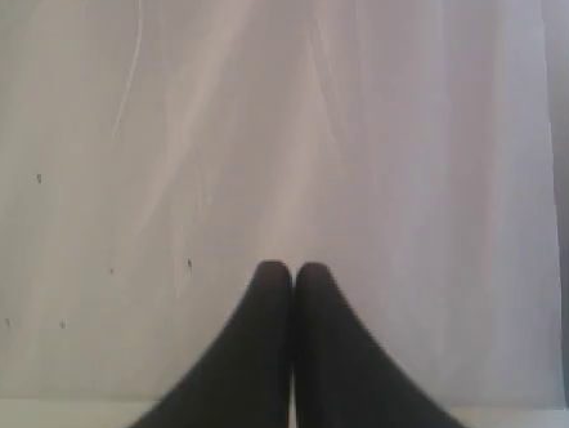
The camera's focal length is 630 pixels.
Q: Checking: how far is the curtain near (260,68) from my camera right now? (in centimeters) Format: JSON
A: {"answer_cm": 71.8}
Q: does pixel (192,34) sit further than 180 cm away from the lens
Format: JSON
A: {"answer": false}
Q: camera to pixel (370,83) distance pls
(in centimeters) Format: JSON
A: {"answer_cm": 70.9}
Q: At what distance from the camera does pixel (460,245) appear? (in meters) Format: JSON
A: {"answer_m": 0.732}
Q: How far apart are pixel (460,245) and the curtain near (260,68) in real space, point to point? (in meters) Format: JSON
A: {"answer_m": 0.305}
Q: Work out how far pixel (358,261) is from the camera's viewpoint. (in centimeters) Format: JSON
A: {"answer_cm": 74.6}
